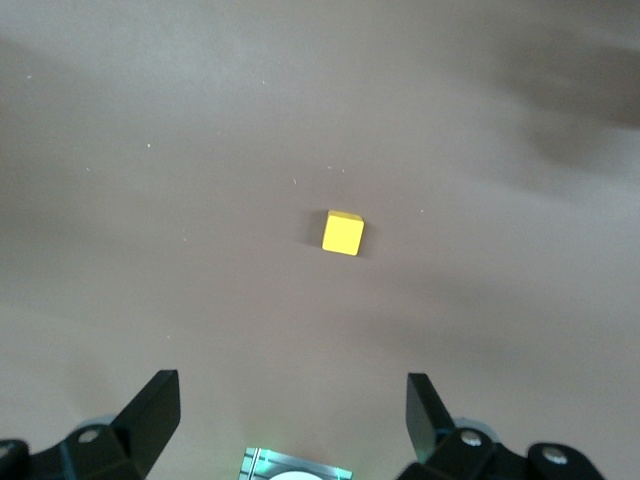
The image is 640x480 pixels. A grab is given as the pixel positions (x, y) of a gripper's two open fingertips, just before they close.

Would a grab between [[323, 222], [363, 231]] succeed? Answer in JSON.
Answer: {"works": true}

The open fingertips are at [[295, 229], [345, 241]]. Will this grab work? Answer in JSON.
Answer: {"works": false, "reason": "finger_hits_object"}

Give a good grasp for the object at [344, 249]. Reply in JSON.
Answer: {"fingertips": [[318, 226], [365, 235]]}

